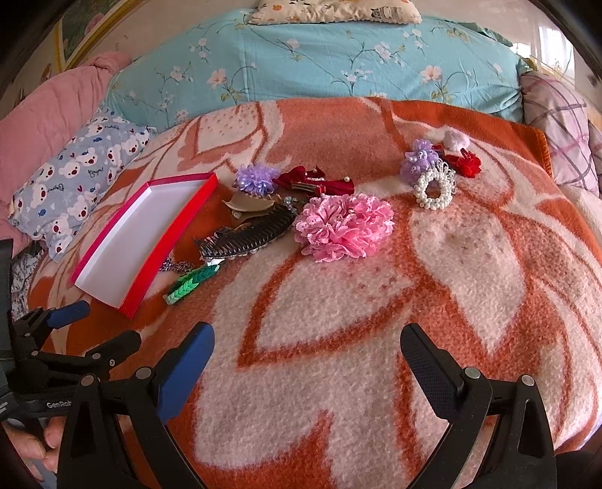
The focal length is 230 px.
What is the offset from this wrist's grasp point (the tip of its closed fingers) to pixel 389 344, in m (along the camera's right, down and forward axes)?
(0.058, 0.025, 0.021)

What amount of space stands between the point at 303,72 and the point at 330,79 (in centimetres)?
7.1

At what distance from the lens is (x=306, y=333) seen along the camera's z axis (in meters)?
0.170

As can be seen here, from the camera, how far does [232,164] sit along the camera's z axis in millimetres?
447

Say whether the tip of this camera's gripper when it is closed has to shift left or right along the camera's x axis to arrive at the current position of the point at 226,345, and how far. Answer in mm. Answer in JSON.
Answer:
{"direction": "left", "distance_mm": 66}

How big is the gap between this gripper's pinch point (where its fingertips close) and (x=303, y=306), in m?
0.058

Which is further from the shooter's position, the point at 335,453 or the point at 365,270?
the point at 365,270

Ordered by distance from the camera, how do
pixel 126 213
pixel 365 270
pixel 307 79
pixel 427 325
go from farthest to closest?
1. pixel 307 79
2. pixel 126 213
3. pixel 365 270
4. pixel 427 325

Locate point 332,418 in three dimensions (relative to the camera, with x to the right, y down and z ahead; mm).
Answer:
(17, 104, 125)

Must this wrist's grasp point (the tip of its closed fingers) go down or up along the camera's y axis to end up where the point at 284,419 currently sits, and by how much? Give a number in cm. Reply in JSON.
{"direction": "down", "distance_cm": 7.2}

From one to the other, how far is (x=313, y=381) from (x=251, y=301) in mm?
91

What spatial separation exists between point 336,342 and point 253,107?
0.583 metres

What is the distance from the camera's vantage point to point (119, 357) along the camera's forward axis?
11.4 cm

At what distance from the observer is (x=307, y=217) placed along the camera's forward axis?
21.6cm

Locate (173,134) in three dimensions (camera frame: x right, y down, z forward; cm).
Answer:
(-41.2, -38.7, 56.6)

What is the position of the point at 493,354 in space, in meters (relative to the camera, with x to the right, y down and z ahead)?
(0.144, 0.074, 0.122)

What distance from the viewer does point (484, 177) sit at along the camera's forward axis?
27.3 cm

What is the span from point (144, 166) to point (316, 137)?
0.521 metres

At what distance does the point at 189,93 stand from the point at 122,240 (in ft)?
1.614

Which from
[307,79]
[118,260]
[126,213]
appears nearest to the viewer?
[118,260]

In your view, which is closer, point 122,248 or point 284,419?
point 284,419

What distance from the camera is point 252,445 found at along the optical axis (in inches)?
4.63

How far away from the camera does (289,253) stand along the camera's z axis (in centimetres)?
23.8

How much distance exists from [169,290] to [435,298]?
280 mm

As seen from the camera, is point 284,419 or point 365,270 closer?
point 284,419

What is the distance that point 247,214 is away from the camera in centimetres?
30.7

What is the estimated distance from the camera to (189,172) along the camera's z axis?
1.492 ft
